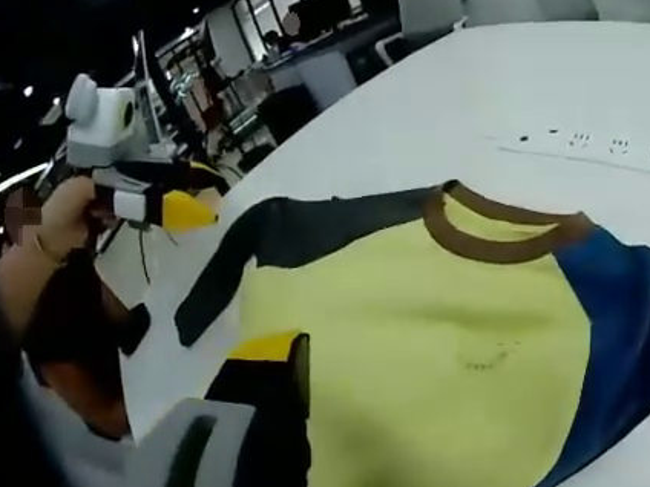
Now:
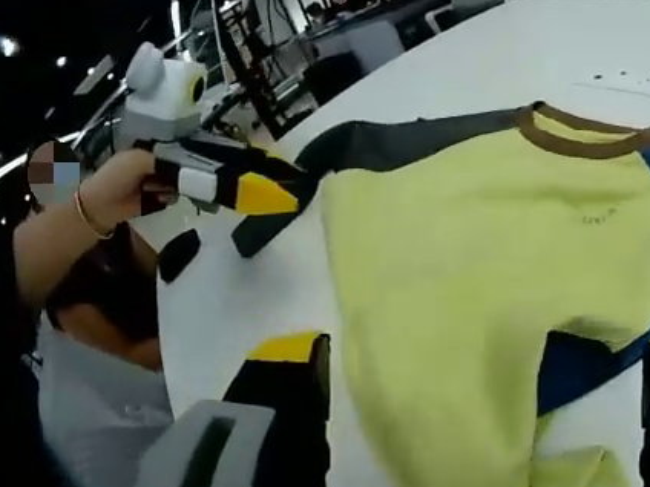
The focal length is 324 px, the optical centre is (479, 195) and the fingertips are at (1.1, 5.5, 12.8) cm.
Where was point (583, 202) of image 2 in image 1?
[485, 326]
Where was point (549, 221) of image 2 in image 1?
[446, 352]
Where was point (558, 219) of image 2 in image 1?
[456, 350]
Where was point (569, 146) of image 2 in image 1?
[475, 246]
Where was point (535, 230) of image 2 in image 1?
[431, 363]
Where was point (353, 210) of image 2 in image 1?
[266, 314]
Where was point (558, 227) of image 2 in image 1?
[456, 361]
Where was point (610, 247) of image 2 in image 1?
[502, 393]
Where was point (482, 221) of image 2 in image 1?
[378, 343]
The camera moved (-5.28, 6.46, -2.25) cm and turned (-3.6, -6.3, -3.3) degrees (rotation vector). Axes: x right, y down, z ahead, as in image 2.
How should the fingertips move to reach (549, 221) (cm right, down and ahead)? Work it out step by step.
Same point in image 1: (446, 352)
Lens distortion: too large to triangulate
Depth by eye ≈ 20.8 cm
Right of the camera = (x - centre x) * depth / focal length = (549 - 479) * 20.8 / 324 = 4.5 cm
Down from the camera = (y - centre y) * depth / focal length = (221 - 195) * 20.8 / 324 = 1.7 cm
Offset = (right, down, depth) - fingertips = (4.5, 1.7, 20.8) - (1.1, 5.5, 12.8) = (3.4, -3.8, 8.0) cm
Between the fingers? no
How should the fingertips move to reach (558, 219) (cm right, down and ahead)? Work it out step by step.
Same point in image 1: (456, 350)
Lens distortion: too large to triangulate
Depth by eye ≈ 20.6 cm
Right of the camera ≈ 5.2 cm
Down from the camera ≈ 1.6 cm
Offset = (right, down, depth) - fingertips = (5.2, 1.6, 20.6) - (1.1, 5.5, 12.8) = (4.1, -3.9, 7.8) cm
Between the fingers? no
